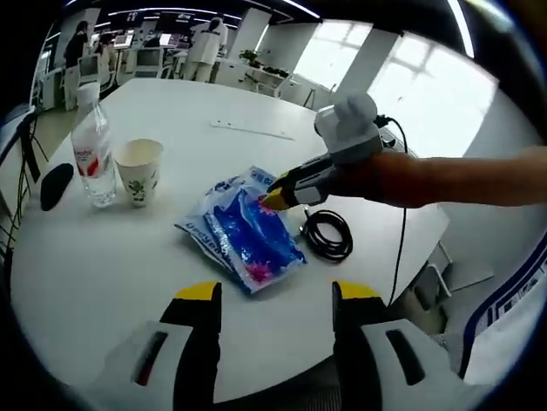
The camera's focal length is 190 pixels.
> Determine whether pixel (360, 78) or pixel (307, 118) is closer to the camera.
pixel (307, 118)
> Determine whether pixel (320, 349) or pixel (231, 167) is closer to the camera.
pixel (320, 349)
> Determine whether pixel (172, 224) or pixel (301, 176) is closer to the camera.
pixel (172, 224)
